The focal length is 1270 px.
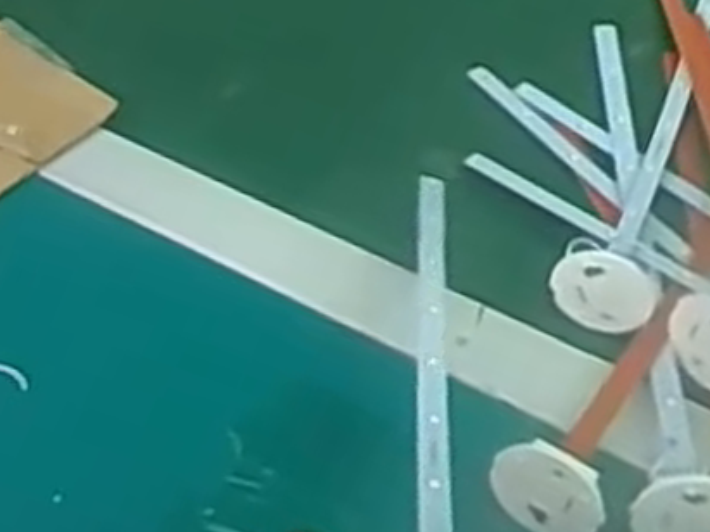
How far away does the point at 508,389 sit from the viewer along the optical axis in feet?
1.698

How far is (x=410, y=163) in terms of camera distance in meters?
0.607

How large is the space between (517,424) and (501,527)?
0.044m

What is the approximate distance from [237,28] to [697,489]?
322 mm

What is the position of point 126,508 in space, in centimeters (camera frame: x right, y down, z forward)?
(-8.4, 9.0, 46.8)

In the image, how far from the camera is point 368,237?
590 mm

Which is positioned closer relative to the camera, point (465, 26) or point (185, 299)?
point (185, 299)

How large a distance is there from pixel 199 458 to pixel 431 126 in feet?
0.712

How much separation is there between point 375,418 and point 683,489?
0.110 m

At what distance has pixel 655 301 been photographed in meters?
0.534

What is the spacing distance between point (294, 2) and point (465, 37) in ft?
0.295

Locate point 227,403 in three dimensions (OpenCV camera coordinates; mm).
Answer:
(-50, 53, 499)

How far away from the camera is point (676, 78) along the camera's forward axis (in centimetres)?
65.1

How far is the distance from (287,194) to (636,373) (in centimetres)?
17.6

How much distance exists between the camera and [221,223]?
54.2cm

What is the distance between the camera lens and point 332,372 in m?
0.511

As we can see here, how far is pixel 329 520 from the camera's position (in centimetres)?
47.5

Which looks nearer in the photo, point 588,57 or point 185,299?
point 185,299

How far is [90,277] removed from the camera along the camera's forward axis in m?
0.524

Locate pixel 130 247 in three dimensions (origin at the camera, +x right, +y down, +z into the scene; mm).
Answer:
(-95, -7, 534)
